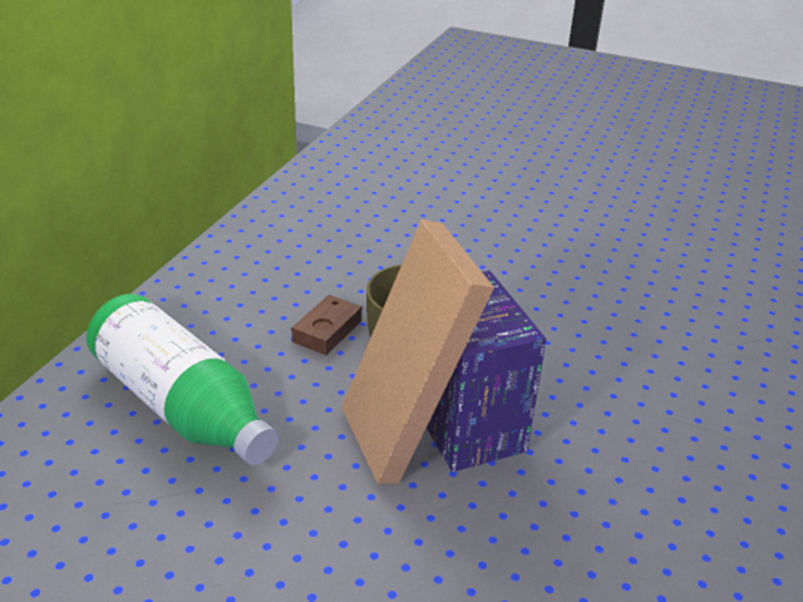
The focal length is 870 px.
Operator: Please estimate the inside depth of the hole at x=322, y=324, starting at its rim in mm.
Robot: 3
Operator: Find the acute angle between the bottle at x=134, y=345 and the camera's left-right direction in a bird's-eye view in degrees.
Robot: 45
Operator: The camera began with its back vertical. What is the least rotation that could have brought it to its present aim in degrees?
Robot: 36
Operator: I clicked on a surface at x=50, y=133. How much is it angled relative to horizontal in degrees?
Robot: 90
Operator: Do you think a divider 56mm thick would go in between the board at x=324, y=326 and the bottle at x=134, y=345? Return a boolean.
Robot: True
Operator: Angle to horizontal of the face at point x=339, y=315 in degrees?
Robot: 0
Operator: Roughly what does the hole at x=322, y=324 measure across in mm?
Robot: 18
